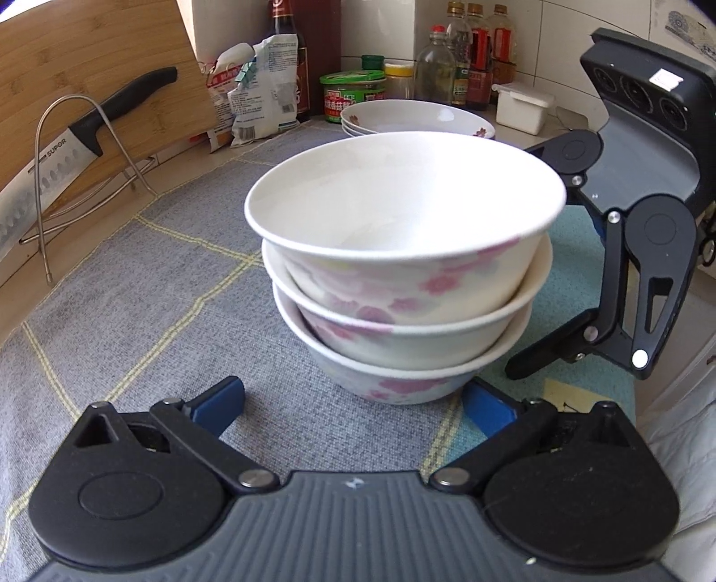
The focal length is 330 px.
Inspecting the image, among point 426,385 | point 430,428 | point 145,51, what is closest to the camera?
point 426,385

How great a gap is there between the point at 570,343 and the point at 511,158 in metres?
0.09

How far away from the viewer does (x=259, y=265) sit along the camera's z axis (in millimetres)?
219

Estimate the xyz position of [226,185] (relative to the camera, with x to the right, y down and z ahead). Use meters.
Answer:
(-0.131, -0.119, 0.313)

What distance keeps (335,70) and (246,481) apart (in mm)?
625

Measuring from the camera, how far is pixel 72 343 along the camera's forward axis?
16.4cm

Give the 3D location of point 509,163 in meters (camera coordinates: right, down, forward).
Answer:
(0.066, -0.058, 0.122)

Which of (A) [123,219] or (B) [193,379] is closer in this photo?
(B) [193,379]

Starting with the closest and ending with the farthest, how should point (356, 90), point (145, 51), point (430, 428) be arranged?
point (430, 428) < point (145, 51) < point (356, 90)

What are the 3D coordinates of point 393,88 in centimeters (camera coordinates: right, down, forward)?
(6.4, -34.6, 46.3)

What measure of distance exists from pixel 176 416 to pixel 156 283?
152 mm

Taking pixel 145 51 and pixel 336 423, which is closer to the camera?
pixel 336 423

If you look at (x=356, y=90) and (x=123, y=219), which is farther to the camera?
(x=356, y=90)

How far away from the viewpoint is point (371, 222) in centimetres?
15.7

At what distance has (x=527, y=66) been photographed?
2.168ft

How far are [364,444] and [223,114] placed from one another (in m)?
0.45

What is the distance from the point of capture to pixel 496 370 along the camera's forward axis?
16.1cm

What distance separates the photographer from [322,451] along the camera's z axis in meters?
0.13

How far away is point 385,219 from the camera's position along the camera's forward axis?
0.16 meters

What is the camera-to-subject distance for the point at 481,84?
556 millimetres

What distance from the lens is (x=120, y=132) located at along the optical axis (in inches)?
9.39

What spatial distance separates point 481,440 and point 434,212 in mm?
109

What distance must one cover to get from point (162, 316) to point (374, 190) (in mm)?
147
